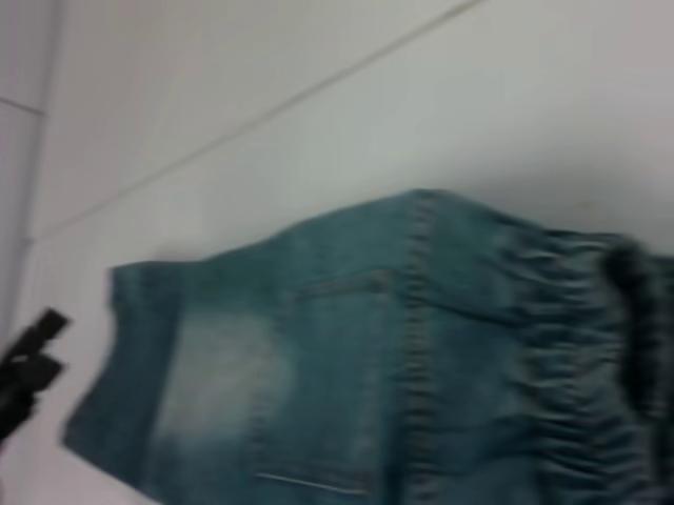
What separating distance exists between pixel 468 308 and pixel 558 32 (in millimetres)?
163

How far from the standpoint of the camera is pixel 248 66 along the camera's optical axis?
0.554 m

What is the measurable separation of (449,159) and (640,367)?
0.552ft

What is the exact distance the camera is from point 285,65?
513 mm

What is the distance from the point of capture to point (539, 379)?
0.255 meters

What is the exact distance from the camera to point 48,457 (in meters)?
0.675

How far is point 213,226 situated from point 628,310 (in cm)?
37.0

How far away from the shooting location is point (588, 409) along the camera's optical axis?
239 millimetres

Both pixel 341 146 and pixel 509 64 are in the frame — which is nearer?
pixel 509 64

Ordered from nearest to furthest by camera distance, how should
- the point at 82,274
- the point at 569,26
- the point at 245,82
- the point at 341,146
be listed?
the point at 569,26
the point at 341,146
the point at 245,82
the point at 82,274

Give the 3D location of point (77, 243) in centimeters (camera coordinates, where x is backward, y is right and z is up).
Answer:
(-74.5, -30.9, 1.2)

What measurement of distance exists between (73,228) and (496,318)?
628mm

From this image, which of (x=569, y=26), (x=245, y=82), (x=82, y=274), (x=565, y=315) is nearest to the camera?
(x=565, y=315)

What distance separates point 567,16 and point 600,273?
0.160 meters

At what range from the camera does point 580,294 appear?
0.816ft

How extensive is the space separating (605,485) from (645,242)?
0.350ft

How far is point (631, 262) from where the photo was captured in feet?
0.806

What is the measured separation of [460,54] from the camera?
1.255ft

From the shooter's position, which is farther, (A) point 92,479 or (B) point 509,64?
(A) point 92,479

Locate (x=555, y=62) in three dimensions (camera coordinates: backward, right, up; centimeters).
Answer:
(-33.4, 11.0, 10.0)

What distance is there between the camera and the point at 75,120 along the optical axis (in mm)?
830

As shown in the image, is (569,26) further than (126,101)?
No

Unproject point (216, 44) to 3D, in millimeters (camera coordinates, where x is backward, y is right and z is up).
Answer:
(-604, -120, 197)
